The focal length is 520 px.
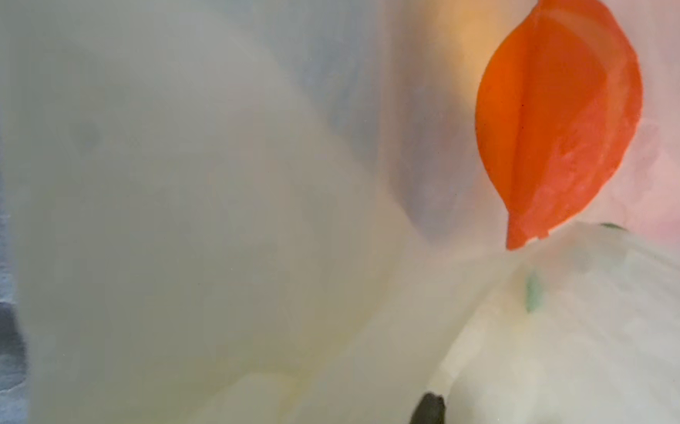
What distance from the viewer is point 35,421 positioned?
161 mm

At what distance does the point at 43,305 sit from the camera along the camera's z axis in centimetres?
14.9

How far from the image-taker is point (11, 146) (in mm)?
131

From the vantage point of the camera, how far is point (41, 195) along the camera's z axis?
137 millimetres

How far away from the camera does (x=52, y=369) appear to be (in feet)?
0.512
